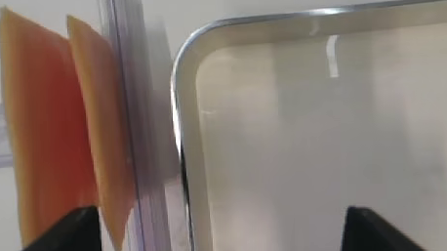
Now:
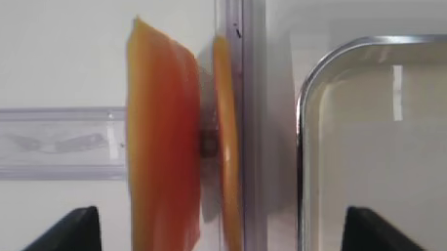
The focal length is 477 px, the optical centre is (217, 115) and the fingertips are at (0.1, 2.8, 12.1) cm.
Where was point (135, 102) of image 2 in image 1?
[9, 84]
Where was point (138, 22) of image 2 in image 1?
[5, 11]
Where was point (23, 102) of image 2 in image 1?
out of view
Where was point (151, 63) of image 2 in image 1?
[21, 48]
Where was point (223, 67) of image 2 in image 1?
[80, 46]
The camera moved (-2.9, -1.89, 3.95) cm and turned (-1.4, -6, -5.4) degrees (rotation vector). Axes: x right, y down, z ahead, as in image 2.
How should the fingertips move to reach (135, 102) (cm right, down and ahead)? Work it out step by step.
Match in image 1: (9, 84)
Lens distortion: small
Without the rotation = (9, 84) rotated by (1.4, 6, 5.4) degrees = (70, 57)
Parallax in x = 70 - 135 = -65 px
Pixels from centre = 70 - 217 = -147 px
Depth = (focal length * move right - pixels from centre * move ahead) / parallax = (477 * (-2.9) - (-147) * 3.95) / (-65) = (-1383.3 - (-580.65)) / (-65) = -802.65 / (-65) = 12.3 cm
Right of the camera = (x - centre x) * depth / focal length = (135 - 217) * 12.3 / 477 = -2.1 cm
Down from the camera = (y - centre y) * depth / focal length = (102 - 115) * 12.3 / 477 = -0.3 cm
Offset = (right, down, depth) - fingertips = (-2.1, -0.3, 12.3) - (0.1, 2.8, 12.1) = (-2.2, -3.1, 0.2) cm
Between the fingers? no
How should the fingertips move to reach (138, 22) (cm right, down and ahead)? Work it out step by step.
Match in image 1: (5, 11)
Lens distortion: small
Without the rotation = (5, 11) rotated by (1.4, 6, 5.4) degrees = (72, -14)
Parallax in x = 72 - 138 = -66 px
Pixels from centre = 72 - 217 = -145 px
Depth = (focal length * move right - pixels from centre * move ahead) / parallax = (477 * (-2.9) - (-145) * 3.95) / (-66) = (-1383.3 - (-572.75)) / (-66) = -810.55 / (-66) = 12.3 cm
Right of the camera = (x - centre x) * depth / focal length = (138 - 217) * 12.3 / 477 = -2.0 cm
Down from the camera = (y - centre y) * depth / focal length = (22 - 115) * 12.3 / 477 = -2.4 cm
Offset = (right, down, depth) - fingertips = (-2.0, -2.4, 12.3) - (0.1, 2.8, 12.1) = (-2.1, -5.2, 0.2) cm
Between the fingers? no
